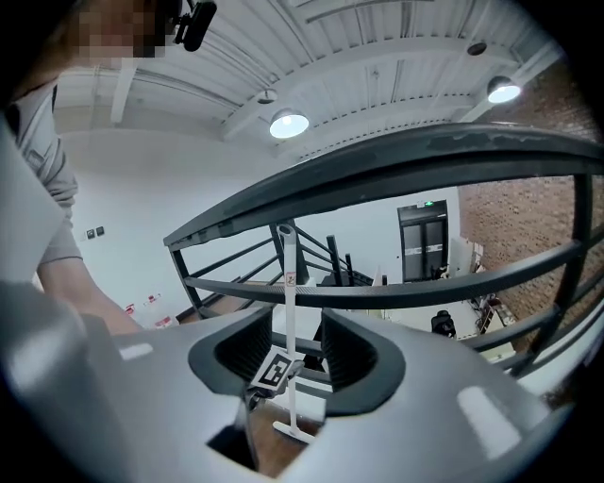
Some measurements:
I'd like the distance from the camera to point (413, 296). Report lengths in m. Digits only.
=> 0.17
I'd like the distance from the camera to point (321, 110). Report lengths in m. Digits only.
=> 2.50
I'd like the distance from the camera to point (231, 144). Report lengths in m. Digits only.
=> 2.41
